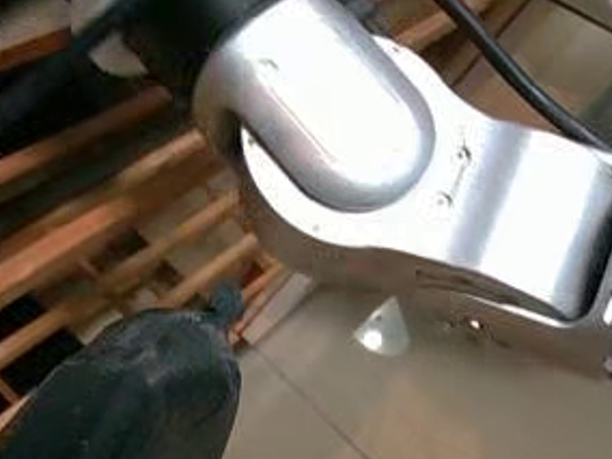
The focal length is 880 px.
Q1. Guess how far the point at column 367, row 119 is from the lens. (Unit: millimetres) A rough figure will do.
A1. I'd say 208mm.

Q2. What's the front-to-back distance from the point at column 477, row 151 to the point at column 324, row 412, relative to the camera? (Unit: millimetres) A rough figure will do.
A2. 748mm farther.

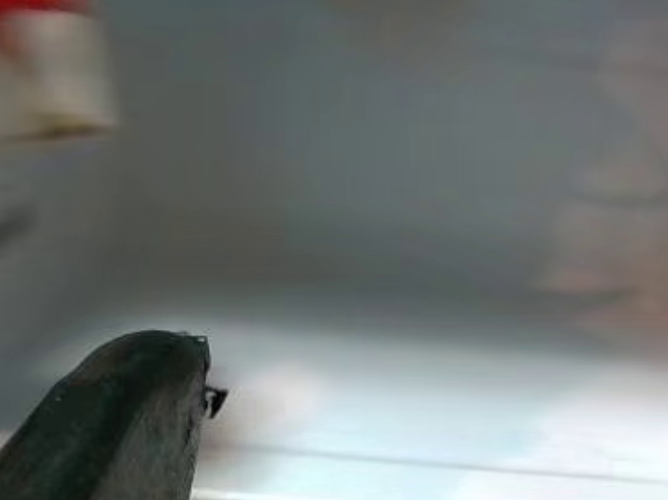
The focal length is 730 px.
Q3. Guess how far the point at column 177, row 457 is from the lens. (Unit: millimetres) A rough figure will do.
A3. I'd say 87mm.

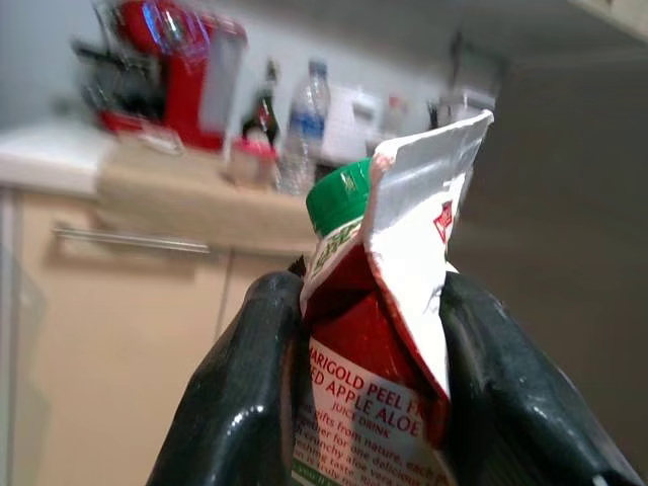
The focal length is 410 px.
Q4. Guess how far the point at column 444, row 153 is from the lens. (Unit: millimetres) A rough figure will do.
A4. I'd say 70mm.

